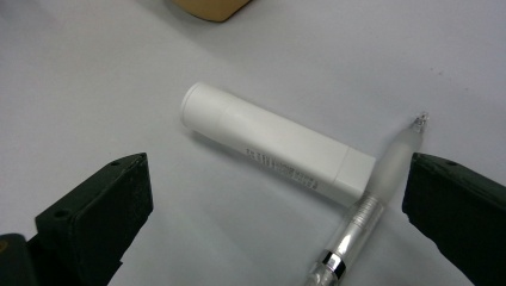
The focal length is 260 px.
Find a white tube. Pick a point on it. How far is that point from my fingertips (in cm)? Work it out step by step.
Where the fingertips would meet: pixel (272, 162), depth ≈ 11.2 cm
White tube: pixel (315, 160), depth ≈ 10.4 cm
Ahead = object depth - fingertip depth = 10.4 - 11.2 = -0.8 cm
Right of the fingertips ≈ 1.7 cm
Down from the fingertips ≈ -0.2 cm
Total distance = sqrt(ahead^2 + right^2 + down^2) = sqrt((-0.8)^2 + 1.7^2 + (-0.2)^2) = 1.9 cm
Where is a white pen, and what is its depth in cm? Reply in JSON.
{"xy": [339, 254], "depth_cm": 9.7}
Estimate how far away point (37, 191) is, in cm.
13.0
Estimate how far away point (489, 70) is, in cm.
14.0
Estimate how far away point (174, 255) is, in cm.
11.1
